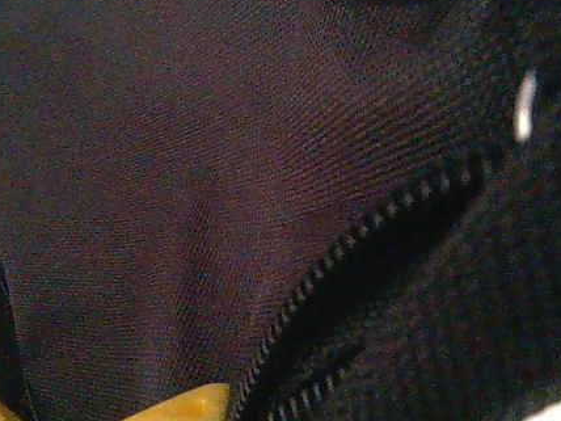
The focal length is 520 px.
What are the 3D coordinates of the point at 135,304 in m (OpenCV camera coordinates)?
(-0.045, 0.029, 0.155)

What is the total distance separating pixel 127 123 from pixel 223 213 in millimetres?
53

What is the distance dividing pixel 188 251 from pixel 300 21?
70mm

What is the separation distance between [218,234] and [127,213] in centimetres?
4.0

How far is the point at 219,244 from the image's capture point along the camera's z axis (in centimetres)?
14.2

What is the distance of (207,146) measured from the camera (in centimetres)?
14.9

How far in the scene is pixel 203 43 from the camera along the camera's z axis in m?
0.151

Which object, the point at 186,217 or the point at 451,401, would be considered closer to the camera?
the point at 451,401

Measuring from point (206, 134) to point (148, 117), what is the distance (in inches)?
1.05

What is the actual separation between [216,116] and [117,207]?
0.049m

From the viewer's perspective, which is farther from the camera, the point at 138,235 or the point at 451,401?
the point at 138,235

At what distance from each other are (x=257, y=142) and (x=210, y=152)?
0.019 m

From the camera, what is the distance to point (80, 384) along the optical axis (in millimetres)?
161

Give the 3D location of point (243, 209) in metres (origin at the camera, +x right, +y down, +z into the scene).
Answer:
(-0.010, 0.000, 0.138)

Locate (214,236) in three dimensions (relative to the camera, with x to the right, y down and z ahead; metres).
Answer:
(-0.019, 0.007, 0.145)

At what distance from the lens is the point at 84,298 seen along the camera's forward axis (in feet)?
0.546

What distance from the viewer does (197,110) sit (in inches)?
5.98

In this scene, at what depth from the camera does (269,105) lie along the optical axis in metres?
0.132

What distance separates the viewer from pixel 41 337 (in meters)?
0.173

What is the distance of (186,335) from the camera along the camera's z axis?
14.4cm
